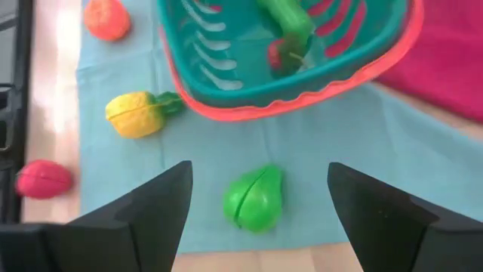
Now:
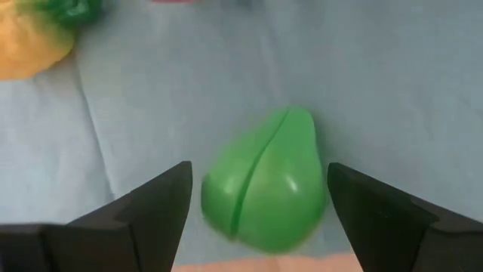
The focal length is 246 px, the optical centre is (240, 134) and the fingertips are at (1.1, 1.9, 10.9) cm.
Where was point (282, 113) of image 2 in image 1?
[265, 169]
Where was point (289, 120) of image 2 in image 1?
[268, 172]
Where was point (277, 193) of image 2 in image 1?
[259, 202]
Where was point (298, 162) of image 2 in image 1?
[269, 190]
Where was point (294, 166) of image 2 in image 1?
[267, 193]
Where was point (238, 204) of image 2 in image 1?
[240, 205]
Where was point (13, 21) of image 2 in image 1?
[147, 113]
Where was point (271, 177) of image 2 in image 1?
[256, 195]
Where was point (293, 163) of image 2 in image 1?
[267, 192]
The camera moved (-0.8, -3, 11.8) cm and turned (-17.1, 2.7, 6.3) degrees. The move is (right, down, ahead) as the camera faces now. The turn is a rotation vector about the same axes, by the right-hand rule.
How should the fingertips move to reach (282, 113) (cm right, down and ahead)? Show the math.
Match in image 1: (265, 169)
Lens distortion: small
Without the rotation = (265, 169) rotated by (17.1, -2.7, -6.3) degrees = (253, 93)
Parallax in x = 253 - 282 = -29 px
Pixels from centre = 253 - 240 = 13 px
Depth = (focal length * move right - pixels from centre * move ahead) / parallax = (246 * (-0.8) - 13 * 11.8) / (-29) = (-196.8 - 153.4) / (-29) = -350.2 / (-29) = 12.1 cm
Right of the camera = (x - centre x) * depth / focal length = (282 - 240) * 12.1 / 246 = 2.1 cm
Down from the camera = (y - centre y) * depth / focal length = (113 - 134) * 12.1 / 246 = -1.0 cm
Offset = (right, down, depth) - fingertips = (2.1, -1.0, 12.1) - (1.1, 1.9, 10.9) = (1.0, -2.9, 1.2) cm
Between the fingers? no
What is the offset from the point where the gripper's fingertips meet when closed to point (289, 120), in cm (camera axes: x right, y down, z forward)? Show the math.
Match in image 1: (268, 172)
Lens distortion: small
Without the rotation = (268, 172) rotated by (17.1, -2.7, -6.3) degrees = (256, 95)
Parallax in x = 256 - 289 = -33 px
Pixels from centre = 256 - 240 = 16 px
Depth = (focal length * move right - pixels from centre * move ahead) / parallax = (246 * (-0.8) - 16 * 11.8) / (-33) = (-196.8 - 188.8) / (-33) = -385.6 / (-33) = 11.7 cm
Right of the camera = (x - centre x) * depth / focal length = (289 - 240) * 11.7 / 246 = 2.3 cm
Down from the camera = (y - centre y) * depth / focal length = (120 - 134) * 11.7 / 246 = -0.7 cm
Offset = (right, down, depth) - fingertips = (2.3, -0.7, 11.7) - (1.1, 1.9, 10.9) = (1.2, -2.6, 0.8) cm
Between the fingers? no
